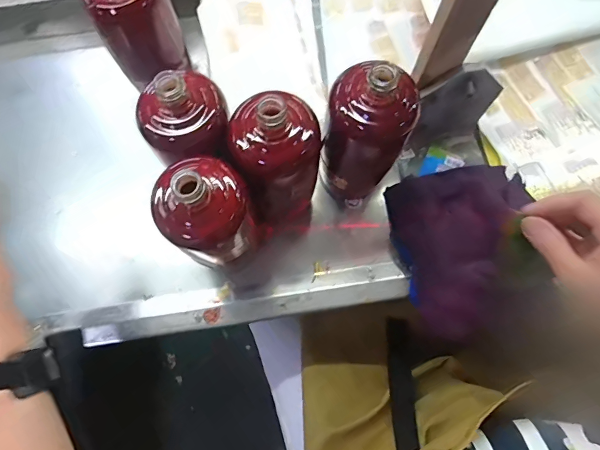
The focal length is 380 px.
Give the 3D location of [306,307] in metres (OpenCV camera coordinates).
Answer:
(0.007, 0.096, 0.445)

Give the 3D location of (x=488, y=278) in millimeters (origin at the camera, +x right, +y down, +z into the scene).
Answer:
(206, 59, 430)

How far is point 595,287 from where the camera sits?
319 millimetres

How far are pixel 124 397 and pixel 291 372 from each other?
62.5cm

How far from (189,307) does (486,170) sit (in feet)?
1.304

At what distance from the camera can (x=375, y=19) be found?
0.552 metres

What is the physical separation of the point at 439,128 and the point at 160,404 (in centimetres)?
101.9

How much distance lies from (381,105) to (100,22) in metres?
0.294

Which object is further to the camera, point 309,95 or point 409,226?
point 309,95

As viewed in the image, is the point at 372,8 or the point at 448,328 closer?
the point at 448,328

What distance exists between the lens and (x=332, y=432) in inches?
19.70

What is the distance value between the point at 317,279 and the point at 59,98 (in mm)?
461

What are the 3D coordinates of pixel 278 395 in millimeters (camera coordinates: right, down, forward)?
(-36, 271, 601)

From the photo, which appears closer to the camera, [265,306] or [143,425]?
[265,306]

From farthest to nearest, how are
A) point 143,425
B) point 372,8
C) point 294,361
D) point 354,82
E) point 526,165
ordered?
point 143,425 → point 294,361 → point 372,8 → point 526,165 → point 354,82

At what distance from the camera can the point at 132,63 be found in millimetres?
432

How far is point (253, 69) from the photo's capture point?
0.527m

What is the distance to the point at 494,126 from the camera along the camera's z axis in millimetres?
508

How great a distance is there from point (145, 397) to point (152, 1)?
3.241 ft

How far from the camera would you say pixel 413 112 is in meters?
0.353

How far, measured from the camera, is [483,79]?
0.412 m

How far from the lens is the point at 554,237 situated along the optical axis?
33.9 centimetres

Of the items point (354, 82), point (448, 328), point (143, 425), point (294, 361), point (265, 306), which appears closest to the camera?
point (354, 82)
